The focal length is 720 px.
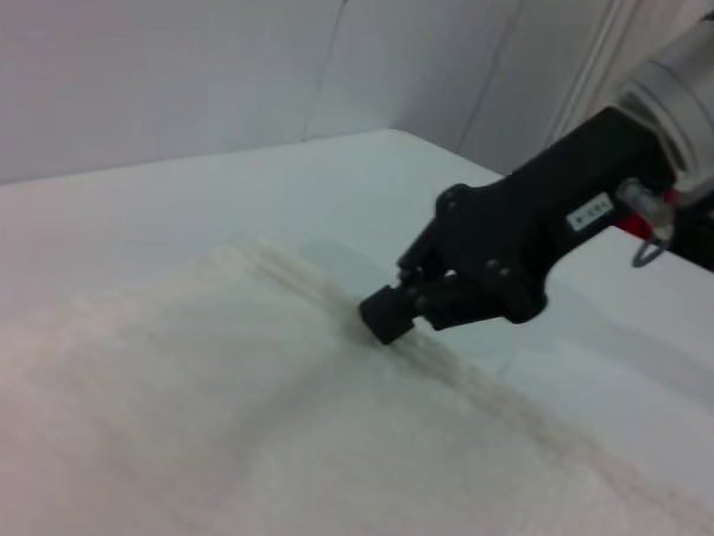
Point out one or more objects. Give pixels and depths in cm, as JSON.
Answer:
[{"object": "towel", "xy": [219, 436], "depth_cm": 26.4}]

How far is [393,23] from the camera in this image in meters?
0.667

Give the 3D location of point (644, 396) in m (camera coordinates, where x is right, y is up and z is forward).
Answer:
(0.156, -0.070, 0.396)

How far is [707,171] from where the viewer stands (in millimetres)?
287

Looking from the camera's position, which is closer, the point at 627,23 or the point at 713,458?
the point at 713,458

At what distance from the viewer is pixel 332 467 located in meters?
0.267

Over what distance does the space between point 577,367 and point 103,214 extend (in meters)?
0.274

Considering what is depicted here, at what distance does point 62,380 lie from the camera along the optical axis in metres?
0.267

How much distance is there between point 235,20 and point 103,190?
0.150 m

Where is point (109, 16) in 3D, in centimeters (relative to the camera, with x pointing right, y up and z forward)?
(-13.5, 13.8, 40.1)

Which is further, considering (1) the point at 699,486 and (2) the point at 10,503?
(1) the point at 699,486

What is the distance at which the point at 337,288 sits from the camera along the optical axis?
39.1 centimetres

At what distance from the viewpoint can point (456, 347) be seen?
382 millimetres

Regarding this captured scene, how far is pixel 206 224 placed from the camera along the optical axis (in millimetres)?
425

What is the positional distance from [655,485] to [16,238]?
31.6 centimetres

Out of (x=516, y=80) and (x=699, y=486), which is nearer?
(x=699, y=486)

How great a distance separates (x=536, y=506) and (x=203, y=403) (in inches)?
5.31

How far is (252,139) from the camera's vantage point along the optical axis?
56.6cm
